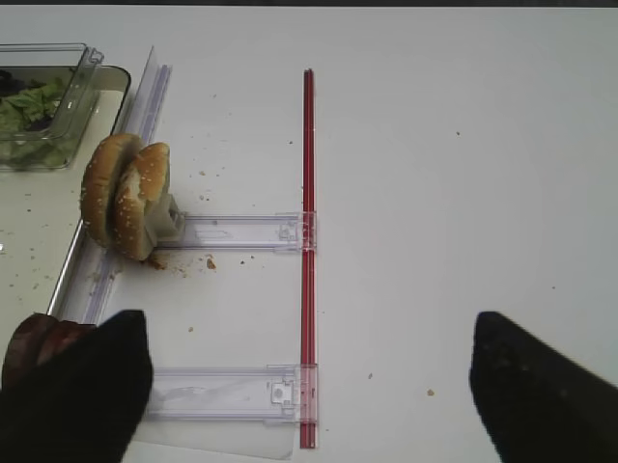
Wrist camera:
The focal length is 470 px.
The distance separating the sesame buns at <126, 198> and the point at <415, 308> is roughly 23.0 centimeters.
From the viewpoint of this photo, the sesame buns at <126, 198> are 33.1 centimeters away.
In camera coordinates, the meat patties at <38, 342> have a depth of 27.4 centimeters.
The photo places the point at <415, 308> at a depth of 37.0 centimeters.
The range from the camera to the point at <461, 180> is 44.9 centimeters.
